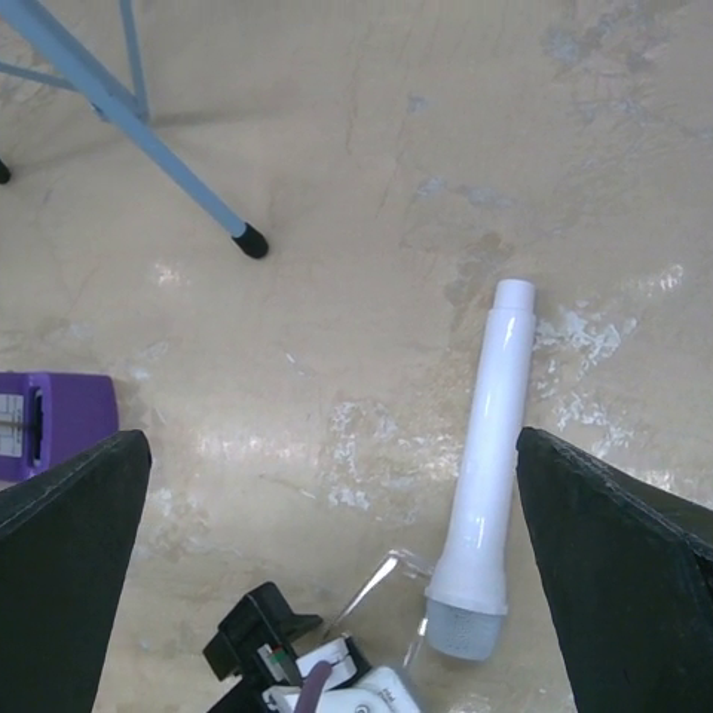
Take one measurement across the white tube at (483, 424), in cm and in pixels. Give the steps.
Physical span: about 23.0 cm
Opposite edges: (461, 657), (497, 283)
Apparent span = sqrt((497 - 461)^2 + (657 - 283)^2) = 376 px
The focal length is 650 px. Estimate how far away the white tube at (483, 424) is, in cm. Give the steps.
Distance = focal length * physical span / apparent span = 650 * 23.0 / 376 = 39.8 cm
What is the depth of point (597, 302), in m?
0.42
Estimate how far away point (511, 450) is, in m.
0.40
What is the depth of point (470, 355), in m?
0.44
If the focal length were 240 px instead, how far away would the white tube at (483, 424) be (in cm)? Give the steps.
Distance = focal length * physical span / apparent span = 240 * 23.0 / 376 = 14.7 cm
